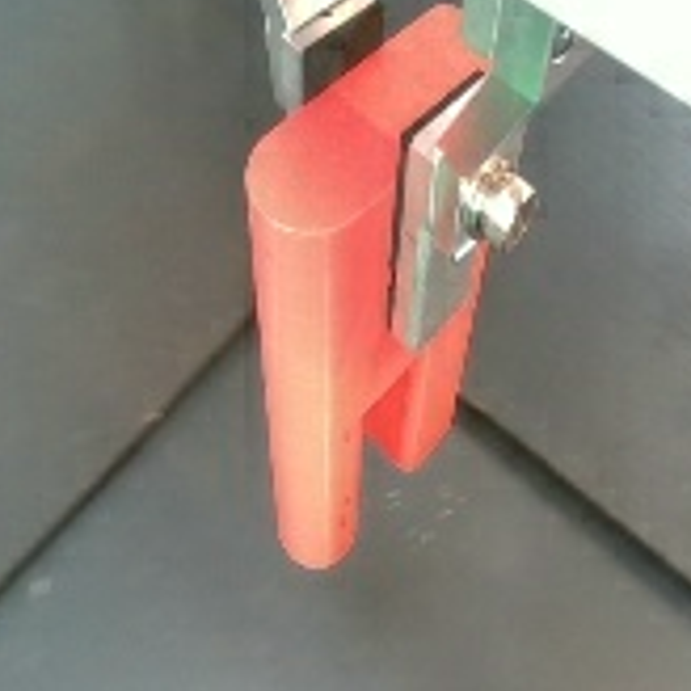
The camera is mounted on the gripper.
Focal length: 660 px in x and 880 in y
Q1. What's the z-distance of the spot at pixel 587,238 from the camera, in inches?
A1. 11.8 inches or so.

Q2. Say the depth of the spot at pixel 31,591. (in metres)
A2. Close to 0.292 metres.

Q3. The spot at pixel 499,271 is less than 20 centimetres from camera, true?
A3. nope

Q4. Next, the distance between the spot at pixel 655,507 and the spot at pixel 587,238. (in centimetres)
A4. Estimated: 9.3 centimetres.

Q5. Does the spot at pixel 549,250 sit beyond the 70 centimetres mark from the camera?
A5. nope

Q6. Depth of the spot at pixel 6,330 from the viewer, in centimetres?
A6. 29.0 centimetres from the camera.

